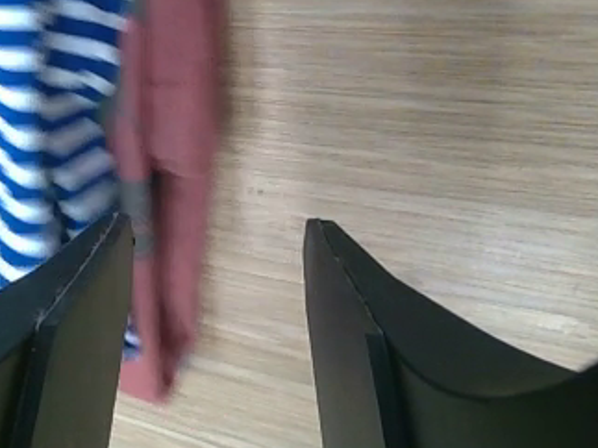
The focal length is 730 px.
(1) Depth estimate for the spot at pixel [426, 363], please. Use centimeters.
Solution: 7.7 cm.
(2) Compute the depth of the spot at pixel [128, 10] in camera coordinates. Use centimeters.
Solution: 19.0 cm.
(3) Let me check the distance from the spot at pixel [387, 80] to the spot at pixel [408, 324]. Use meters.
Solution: 0.117 m.
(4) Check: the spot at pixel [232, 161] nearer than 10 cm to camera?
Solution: No.
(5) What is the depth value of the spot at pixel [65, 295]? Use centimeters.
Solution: 9.6 cm.
